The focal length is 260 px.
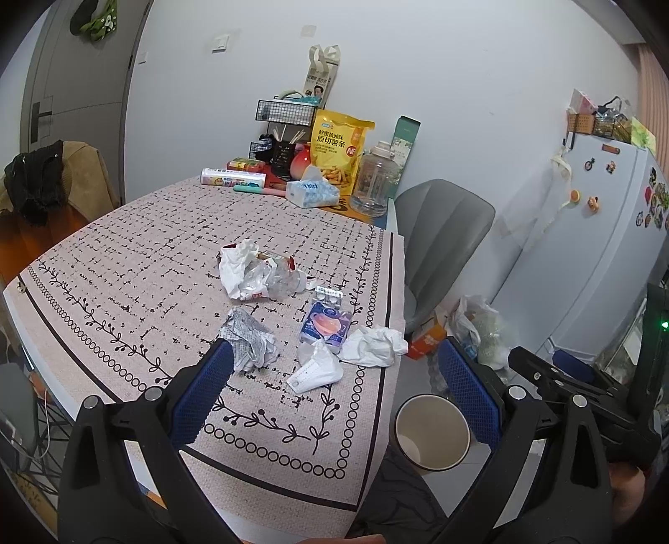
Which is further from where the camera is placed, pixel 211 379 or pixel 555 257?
pixel 555 257

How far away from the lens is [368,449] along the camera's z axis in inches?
8.37

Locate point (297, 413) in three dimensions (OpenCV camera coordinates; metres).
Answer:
(-0.037, 0.148, 0.231)

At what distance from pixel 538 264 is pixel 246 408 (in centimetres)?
123.2

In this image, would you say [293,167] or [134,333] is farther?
[293,167]

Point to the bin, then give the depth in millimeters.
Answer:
(432, 431), 659 millimeters

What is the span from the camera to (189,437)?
0.065 m

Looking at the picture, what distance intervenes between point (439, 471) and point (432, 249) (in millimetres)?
783

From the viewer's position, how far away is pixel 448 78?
795 millimetres

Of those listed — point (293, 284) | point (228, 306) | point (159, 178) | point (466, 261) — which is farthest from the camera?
point (159, 178)

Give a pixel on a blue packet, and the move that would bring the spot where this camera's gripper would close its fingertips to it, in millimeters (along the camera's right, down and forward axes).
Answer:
[325, 327], offset (-11, 40, 193)

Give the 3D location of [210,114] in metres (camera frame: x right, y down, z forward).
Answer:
(-0.658, -0.818, 1.081)

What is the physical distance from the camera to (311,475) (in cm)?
17.7

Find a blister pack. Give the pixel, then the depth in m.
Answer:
[328,293], 0.362 m

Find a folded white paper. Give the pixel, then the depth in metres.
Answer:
(316, 370), 0.257 metres

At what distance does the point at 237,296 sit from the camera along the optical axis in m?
0.323

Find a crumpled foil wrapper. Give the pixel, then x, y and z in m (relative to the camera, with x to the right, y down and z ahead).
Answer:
(250, 341), at (-0.080, 0.070, 0.231)

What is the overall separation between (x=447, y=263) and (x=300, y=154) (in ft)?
2.113

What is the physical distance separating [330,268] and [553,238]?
103.7cm

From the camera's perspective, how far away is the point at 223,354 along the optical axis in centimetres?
10.2

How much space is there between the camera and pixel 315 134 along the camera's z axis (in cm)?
77.9

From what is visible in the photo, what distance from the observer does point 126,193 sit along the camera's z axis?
1.442 m

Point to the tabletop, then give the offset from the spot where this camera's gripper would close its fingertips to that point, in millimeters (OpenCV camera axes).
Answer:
[125, 250], offset (-377, -66, 220)
